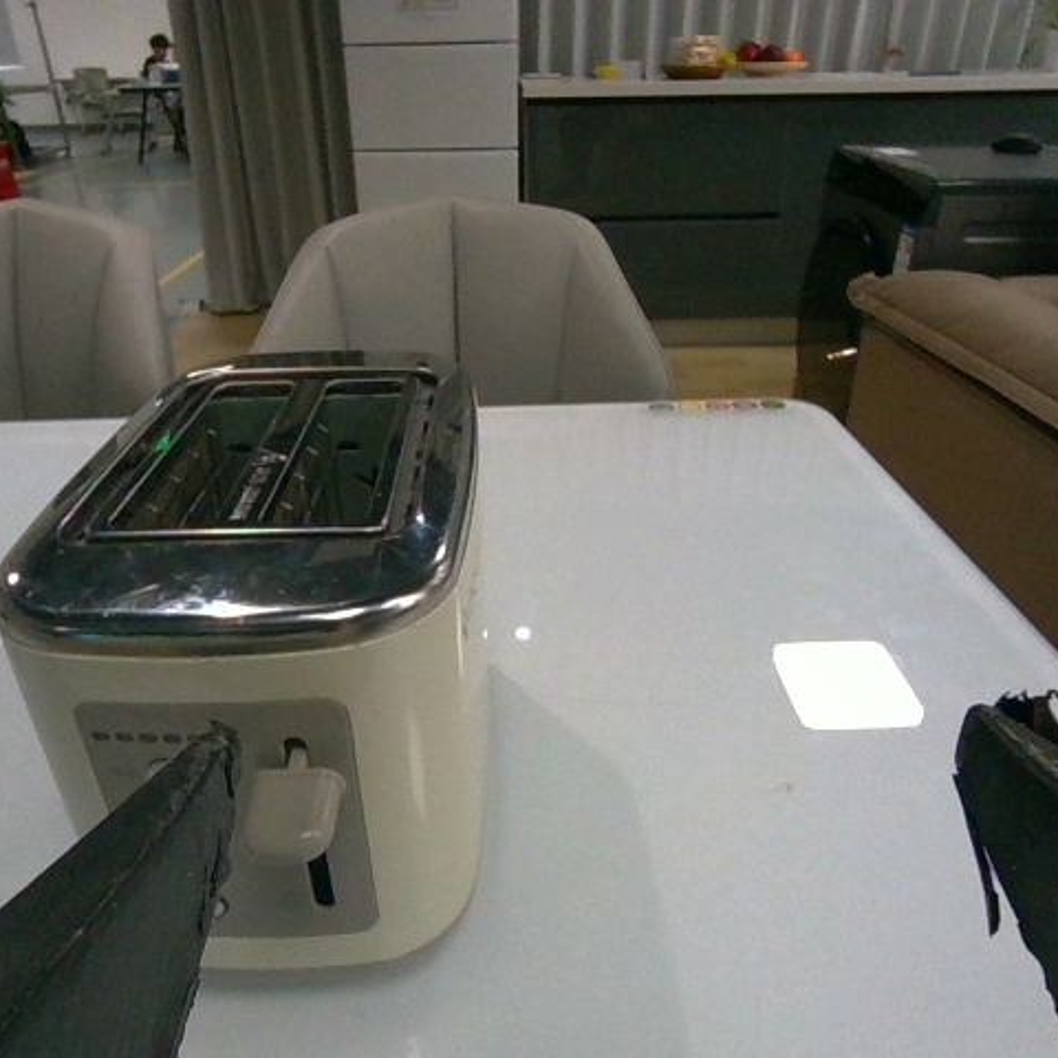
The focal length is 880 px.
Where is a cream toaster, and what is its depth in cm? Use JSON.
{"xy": [256, 662], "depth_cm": 24.9}
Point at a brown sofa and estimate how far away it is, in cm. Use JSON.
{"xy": [1039, 395], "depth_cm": 118.4}
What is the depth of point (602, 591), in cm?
59.5
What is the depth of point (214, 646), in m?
0.248
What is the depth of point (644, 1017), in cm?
34.1
